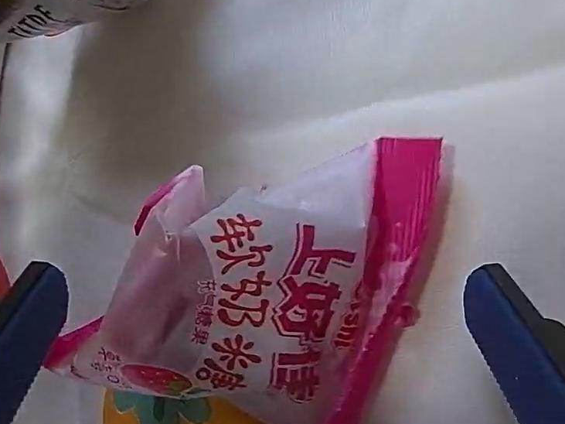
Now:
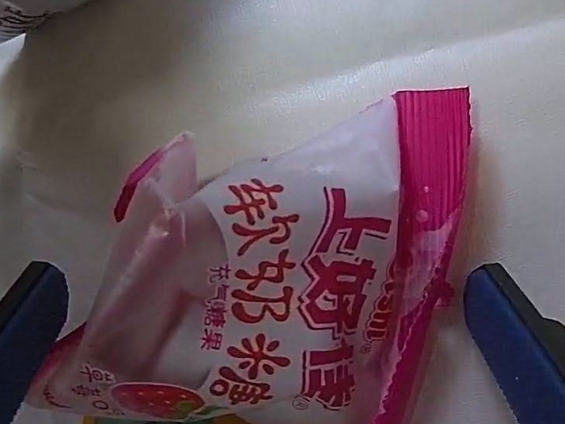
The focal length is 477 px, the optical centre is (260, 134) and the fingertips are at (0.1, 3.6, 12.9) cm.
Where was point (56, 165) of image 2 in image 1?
[96, 173]
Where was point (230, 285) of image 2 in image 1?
[217, 295]
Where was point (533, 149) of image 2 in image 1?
[502, 196]
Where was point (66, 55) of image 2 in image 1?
[108, 71]
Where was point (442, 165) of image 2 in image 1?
[409, 207]
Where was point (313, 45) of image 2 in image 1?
[318, 82]
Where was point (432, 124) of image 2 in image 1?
[405, 170]
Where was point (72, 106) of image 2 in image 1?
[111, 119]
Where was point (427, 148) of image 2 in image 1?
[398, 190]
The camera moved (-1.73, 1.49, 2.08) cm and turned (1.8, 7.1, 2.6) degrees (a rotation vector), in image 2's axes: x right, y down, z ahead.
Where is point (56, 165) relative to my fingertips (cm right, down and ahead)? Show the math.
Match in image 1: (96, 173)
Lens distortion: noticeable, but triangulation still works here
Corrected for the turn = (96, 173) rotated by (-1.8, -7.1, -2.6) degrees = (28, 200)
Shift in y = 200 - 165 = 35 px
Pixels from centre = 200 - 134 = 66 px
Depth = (focal length · move down - pixels from centre · move ahead) / shift = (477 · 1.49 - 66 · 2.08) / 35 = (710.73 - 137.28) / 35 = 573.45 / 35 = 16.4 cm
Right of the camera ≈ -7.5 cm
Down from the camera ≈ 1.2 cm
From the fingertips = (right, down, depth) - fingertips = (-7.5, 1.2, 16.4) - (0.1, 3.6, 12.9) = (-7.6, -2.4, 3.5) cm
Between the fingers? no
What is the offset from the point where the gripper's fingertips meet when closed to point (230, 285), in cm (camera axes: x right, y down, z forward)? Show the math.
Match in image 1: (217, 295)
Lens distortion: small
Corrected for the turn = (217, 295) rotated by (-1.8, -7.1, -2.6) degrees = (164, 318)
Shift in x = 164 - 230 = -66 px
Pixels from centre = 164 - 260 = -96 px
Depth = (focal length · move right - pixels from centre · move ahead) / shift = (477 · (-1.73) - (-96) · 2.08) / (-66) = (-825.21 - (-199.68)) / (-66) = -625.53 / (-66) = 9.5 cm
Right of the camera = (x - centre x) · depth / focal length = (230 - 260) · 9.5 / 477 = -0.6 cm
Down from the camera = (y - centre y) · depth / focal length = (285 - 134) · 9.5 / 477 = 3.0 cm
From the fingertips = (right, down, depth) - fingertips = (-0.6, 3.0, 9.5) - (0.1, 3.6, 12.9) = (-0.7, -0.6, -3.4) cm
Between the fingers? maybe
